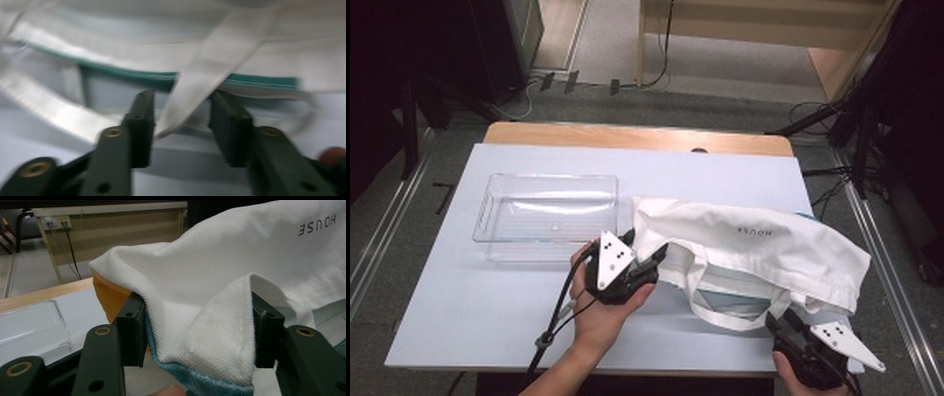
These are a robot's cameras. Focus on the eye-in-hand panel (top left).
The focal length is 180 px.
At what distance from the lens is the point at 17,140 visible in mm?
168

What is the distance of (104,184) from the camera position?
4.9cm
